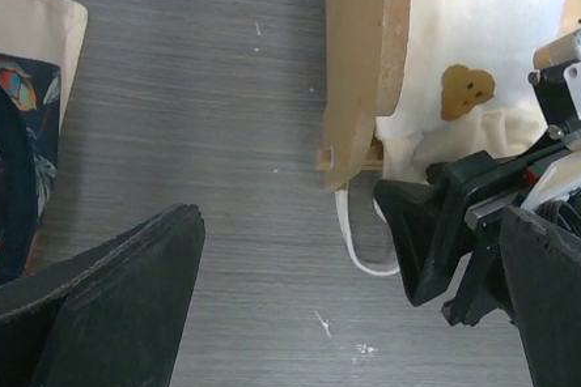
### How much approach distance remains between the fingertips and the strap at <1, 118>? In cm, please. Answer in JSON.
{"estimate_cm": 10.1}

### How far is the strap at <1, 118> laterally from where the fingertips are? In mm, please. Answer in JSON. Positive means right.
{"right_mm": -181}

